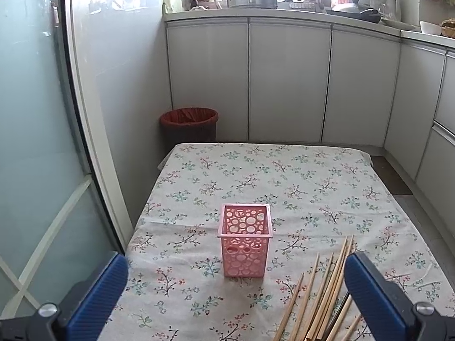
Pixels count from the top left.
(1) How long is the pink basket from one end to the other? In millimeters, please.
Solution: About 118mm
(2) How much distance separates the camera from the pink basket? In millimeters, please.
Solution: About 350mm
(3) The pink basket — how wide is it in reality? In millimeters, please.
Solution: About 67mm
